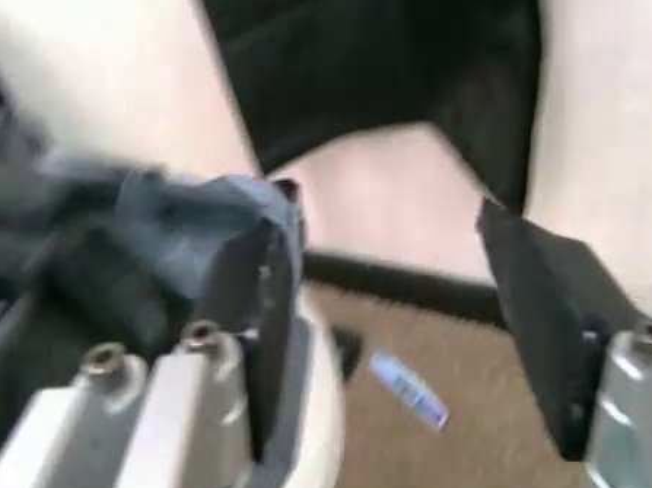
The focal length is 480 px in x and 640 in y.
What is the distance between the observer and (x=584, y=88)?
36.7 cm

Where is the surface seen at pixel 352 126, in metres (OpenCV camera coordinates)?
(0.026, -0.087, 0.465)

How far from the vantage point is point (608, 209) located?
1.376ft

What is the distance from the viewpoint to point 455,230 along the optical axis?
0.514 metres

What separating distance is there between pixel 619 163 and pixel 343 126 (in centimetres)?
24.5

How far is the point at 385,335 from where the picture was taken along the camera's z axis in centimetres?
60.1

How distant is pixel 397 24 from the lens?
38.6cm

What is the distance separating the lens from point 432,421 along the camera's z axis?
53.2 centimetres

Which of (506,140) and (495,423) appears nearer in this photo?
(506,140)

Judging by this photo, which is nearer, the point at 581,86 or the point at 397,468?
the point at 581,86

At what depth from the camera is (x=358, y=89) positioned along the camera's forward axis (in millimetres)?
439

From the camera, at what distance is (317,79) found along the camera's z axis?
0.431m

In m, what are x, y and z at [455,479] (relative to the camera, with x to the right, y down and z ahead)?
(0.135, 0.185, 0.494)

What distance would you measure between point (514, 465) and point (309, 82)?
35.6 cm

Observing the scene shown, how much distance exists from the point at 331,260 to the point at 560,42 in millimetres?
349

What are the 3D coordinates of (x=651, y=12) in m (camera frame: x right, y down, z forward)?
(0.227, -0.121, 0.318)

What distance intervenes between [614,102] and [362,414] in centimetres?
35.4

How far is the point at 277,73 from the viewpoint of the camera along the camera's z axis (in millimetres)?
424

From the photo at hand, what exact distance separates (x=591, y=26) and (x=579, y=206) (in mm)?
136

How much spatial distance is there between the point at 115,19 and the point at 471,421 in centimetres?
51.7

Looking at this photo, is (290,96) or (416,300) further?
(416,300)
